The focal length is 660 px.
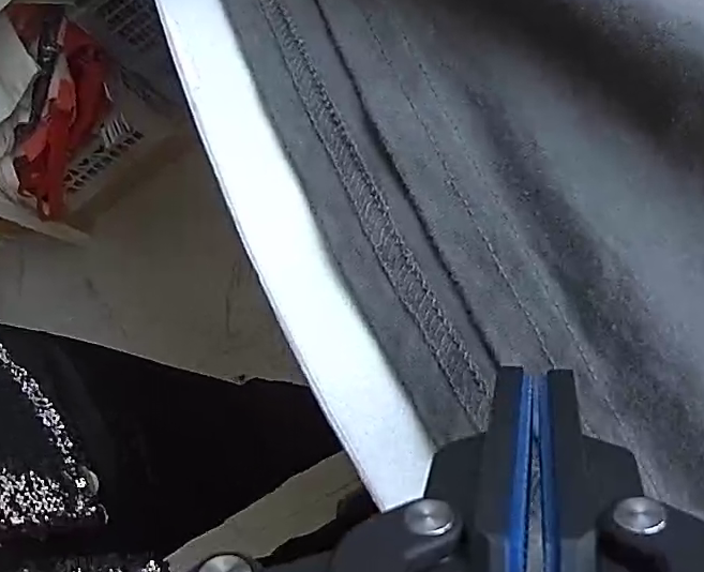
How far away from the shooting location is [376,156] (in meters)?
0.16

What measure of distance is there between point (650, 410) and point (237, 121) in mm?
130

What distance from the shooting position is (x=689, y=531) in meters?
0.07

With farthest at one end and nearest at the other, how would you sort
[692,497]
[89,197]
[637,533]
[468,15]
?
[89,197] → [468,15] → [692,497] → [637,533]

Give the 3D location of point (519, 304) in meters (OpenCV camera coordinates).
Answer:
(0.037, 0.004, 0.144)

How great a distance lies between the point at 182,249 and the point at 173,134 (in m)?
0.19

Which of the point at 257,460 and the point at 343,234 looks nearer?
the point at 343,234

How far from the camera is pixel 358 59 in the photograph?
0.17m

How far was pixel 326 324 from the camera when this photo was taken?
0.531ft

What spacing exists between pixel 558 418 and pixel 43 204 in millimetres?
1005

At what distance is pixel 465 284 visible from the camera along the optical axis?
149 millimetres

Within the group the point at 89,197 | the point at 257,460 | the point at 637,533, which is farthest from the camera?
the point at 89,197

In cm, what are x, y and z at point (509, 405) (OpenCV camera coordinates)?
(2.6, 2.0, 10.8)

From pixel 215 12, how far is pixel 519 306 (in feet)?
0.42

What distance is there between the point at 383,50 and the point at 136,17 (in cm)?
80.5

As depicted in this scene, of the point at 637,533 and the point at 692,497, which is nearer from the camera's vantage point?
the point at 637,533

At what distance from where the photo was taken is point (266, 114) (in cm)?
17.7

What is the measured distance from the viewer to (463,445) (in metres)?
0.10

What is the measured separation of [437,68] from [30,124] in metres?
0.89

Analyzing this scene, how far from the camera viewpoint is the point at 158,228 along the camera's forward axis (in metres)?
1.12

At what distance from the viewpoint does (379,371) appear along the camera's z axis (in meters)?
0.15

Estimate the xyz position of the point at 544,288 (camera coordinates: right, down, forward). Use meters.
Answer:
(0.043, 0.001, 0.143)

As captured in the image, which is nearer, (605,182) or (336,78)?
(605,182)
